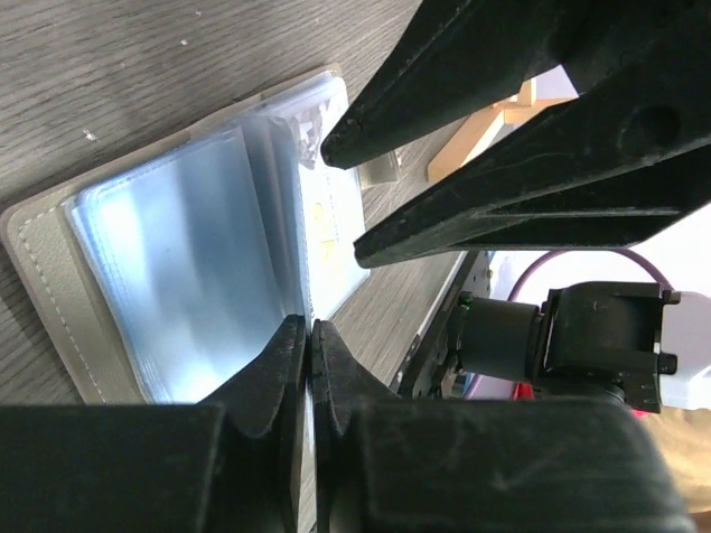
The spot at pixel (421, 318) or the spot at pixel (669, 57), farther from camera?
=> spot at pixel (421, 318)
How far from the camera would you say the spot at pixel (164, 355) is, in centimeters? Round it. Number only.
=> 14
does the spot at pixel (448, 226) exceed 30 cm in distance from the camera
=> No
